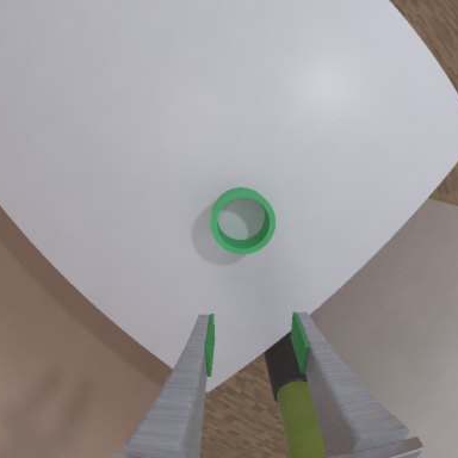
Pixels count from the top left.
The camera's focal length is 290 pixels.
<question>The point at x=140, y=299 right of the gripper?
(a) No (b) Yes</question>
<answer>(a)</answer>
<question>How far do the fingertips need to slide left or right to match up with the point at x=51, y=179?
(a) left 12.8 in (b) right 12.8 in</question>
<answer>(a)</answer>
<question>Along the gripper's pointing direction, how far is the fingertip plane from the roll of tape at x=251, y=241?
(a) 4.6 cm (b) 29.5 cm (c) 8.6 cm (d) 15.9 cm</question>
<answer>(b)</answer>
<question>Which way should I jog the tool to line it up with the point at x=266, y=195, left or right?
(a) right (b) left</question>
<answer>(a)</answer>
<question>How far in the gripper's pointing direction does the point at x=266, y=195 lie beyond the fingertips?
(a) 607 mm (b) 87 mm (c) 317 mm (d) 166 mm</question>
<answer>(c)</answer>
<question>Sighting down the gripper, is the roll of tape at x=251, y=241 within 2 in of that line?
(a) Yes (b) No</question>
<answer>(a)</answer>
